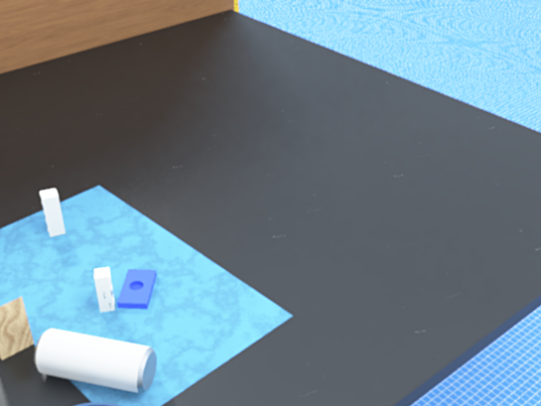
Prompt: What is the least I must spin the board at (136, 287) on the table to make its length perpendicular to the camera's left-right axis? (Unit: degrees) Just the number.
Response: 2

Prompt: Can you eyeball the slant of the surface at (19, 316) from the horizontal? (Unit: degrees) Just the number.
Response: 90

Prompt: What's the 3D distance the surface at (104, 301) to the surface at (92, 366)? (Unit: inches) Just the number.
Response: 5.5

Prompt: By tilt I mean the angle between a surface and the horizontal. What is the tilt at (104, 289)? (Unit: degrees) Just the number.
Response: 90

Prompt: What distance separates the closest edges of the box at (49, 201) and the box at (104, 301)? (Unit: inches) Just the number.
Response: 7.0

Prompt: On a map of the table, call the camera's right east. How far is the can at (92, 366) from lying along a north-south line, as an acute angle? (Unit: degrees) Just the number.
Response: 77

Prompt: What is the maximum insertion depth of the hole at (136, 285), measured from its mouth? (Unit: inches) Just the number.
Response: 0.3

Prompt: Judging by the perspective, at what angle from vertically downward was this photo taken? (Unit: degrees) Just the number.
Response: 57

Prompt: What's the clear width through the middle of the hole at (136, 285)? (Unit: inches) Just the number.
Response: 0.8

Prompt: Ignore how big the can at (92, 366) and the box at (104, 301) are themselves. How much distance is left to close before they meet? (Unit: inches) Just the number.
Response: 3.1

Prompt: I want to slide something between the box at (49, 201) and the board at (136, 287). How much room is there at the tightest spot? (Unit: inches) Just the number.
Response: 5.8

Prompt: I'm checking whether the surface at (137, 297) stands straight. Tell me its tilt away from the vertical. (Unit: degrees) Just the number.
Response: 90

